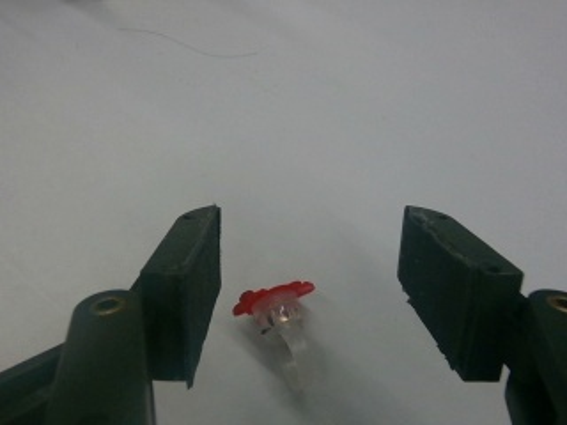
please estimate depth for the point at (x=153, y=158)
Somewhere near 17.5 cm.
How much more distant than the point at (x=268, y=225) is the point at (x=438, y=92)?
By about 5.9 cm.
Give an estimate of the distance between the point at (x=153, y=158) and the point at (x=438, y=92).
16.0 cm or so.
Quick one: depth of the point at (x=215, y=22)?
Roughly 24.0 cm from the viewpoint.
